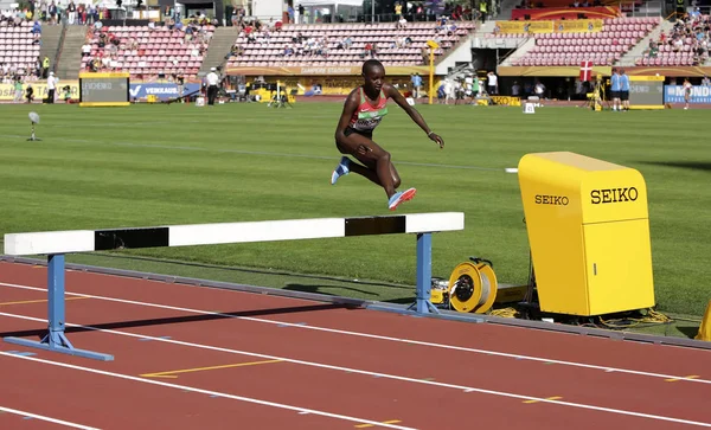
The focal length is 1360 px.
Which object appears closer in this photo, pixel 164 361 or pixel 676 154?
pixel 164 361

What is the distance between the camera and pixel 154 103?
70500 mm

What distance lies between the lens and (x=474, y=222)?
20078mm

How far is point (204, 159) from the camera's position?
31672 mm

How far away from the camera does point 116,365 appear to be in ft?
32.9

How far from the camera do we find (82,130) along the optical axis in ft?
139

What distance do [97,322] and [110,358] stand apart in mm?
1783

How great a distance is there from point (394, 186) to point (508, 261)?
3941 mm

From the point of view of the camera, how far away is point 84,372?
975cm

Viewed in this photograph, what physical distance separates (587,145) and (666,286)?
21.6m

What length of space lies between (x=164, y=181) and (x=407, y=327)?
1525 centimetres

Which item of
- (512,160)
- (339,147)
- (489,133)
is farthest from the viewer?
(489,133)

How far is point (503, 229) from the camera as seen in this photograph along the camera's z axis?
19.3 metres

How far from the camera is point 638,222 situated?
11734mm

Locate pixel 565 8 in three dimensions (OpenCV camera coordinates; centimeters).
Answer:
(1226, -1202, 7912)

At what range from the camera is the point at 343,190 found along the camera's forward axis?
985 inches

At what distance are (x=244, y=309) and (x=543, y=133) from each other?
29.0 m

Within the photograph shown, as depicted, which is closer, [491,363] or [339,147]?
[491,363]

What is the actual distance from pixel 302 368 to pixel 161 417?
5.79 ft

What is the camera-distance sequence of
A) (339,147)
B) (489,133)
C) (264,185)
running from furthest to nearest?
(489,133) > (264,185) > (339,147)

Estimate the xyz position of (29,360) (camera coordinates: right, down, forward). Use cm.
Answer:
(-245, 109, 1017)

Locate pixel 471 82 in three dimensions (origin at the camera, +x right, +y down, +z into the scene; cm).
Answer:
(631, -725, 7412)

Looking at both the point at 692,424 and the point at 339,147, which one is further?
the point at 339,147
